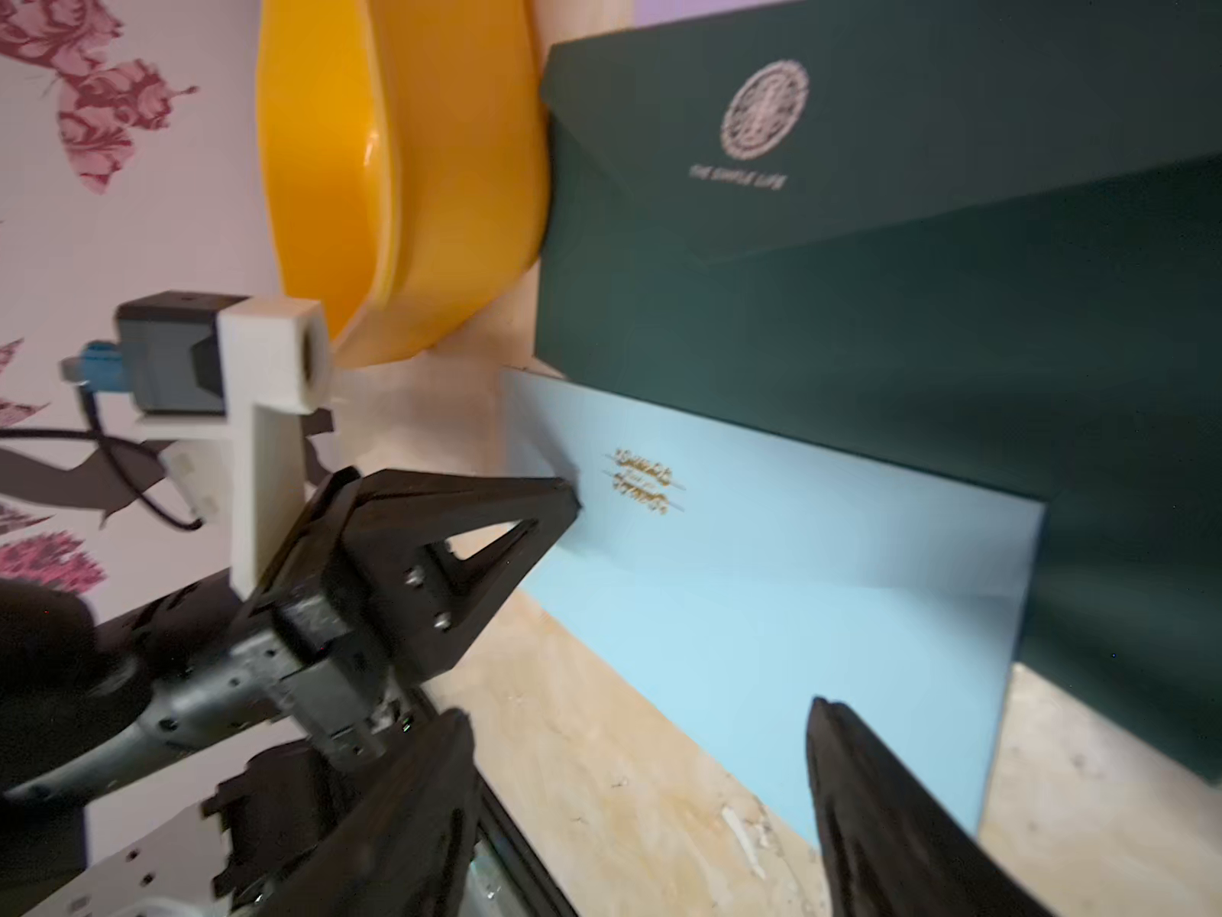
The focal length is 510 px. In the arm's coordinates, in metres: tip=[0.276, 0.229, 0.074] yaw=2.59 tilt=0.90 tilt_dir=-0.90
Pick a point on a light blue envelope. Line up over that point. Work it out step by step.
Light blue envelope: at (764, 571)
Spot straight below the gripper: (829, 618)
Error right in the picture ≈ -0.021 m
Error up in the picture ≈ 0.005 m
Picture right, in the arm's axes = (cos(yaw), sin(yaw)) = (cos(2.59), sin(2.59)) = (-0.852, 0.524)
Picture up, in the arm's axes = (-sin(yaw), cos(yaw)) = (-0.524, -0.852)
Move = error right × picture right + error up × picture up = -0.021 × (-0.852, 0.524) + 0.005 × (-0.524, -0.852) = (0.015, -0.015) m
Target = tip + move = (0.276, 0.229) + (0.015, -0.015) = (0.291, 0.214) m
Length of the move = √(0.015² + (-0.015)²) = 0.021 m
Lined up before moving (within 0.02 m)? 0.021 ≥ 0.02, so no
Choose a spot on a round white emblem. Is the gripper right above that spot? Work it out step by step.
Round white emblem: at (764, 109)
Spot straight below the gripper: (829, 618)
Error right in the picture ≈ -0.021 m
Error up in the picture ≈ 0.118 m
Picture right, in the arm's axes = (cos(yaw), sin(yaw)) = (cos(2.59), sin(2.59)) = (-0.852, 0.524)
Picture up, in the arm's axes = (-sin(yaw), cos(yaw)) = (-0.524, -0.852)
Move = error right × picture right + error up × picture up = -0.021 × (-0.852, 0.524) + 0.118 × (-0.524, -0.852) = (-0.044, -0.112) m
Target = tip + move = (0.276, 0.229) + (-0.044, -0.112) = (0.232, 0.117) m
Length of the move = √((-0.044)² + (-0.112)²) = 0.120 m
Lined up (within 0.02 m)? 0.120 ≥ 0.02, so no
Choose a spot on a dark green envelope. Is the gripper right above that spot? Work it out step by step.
Dark green envelope: at (1054, 281)
Spot straight below the gripper: (829, 618)
Error right in the picture ≈ 0.039 m
Error up in the picture ≈ 0.077 m
Picture right, in the arm's axes = (cos(yaw), sin(yaw)) = (cos(2.59), sin(2.59)) = (-0.852, 0.524)
Picture up, in the arm's axes = (-sin(yaw), cos(yaw)) = (-0.524, -0.852)
Move = error right × picture right + error up × picture up = 0.039 × (-0.852, 0.524) + 0.077 × (-0.524, -0.852) = (-0.074, -0.045) m
Target = tip + move = (0.276, 0.229) + (-0.074, -0.045) = (0.202, 0.184) m
Length of the move = √((-0.074)² + (-0.045)²) = 0.087 m
Lined up (within 0.02 m)? 0.087 ≥ 0.02, so no
